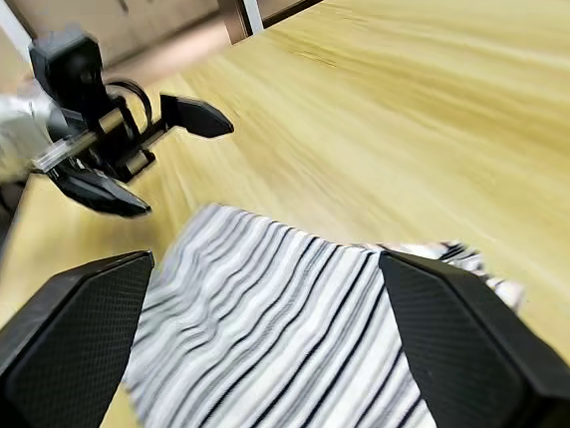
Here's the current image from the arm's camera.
1. Can you tell how far the T-shirt at pixel (293,352) is from the camera? Use a full sentence.
From where the picture was taken, the T-shirt at pixel (293,352) is about 175 millimeters away.
2. distance from camera to the point at (422,246)? Use a full sentence.
From the viewpoint of this photo, the point at (422,246) is 202 millimeters away.
3. Does the point at (255,413) appear deeper in the image than the point at (351,63)? Write 1 for yes and 0 for no.
0
